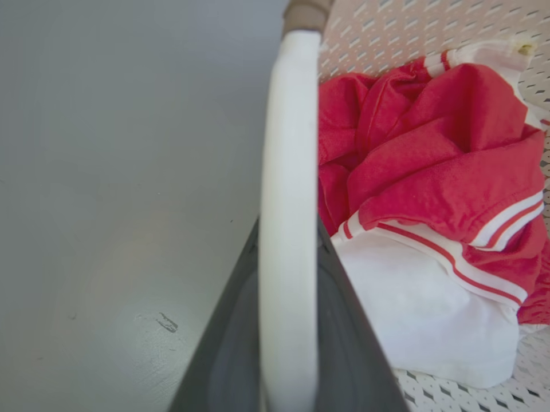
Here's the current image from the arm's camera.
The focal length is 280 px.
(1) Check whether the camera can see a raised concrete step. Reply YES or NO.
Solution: NO.
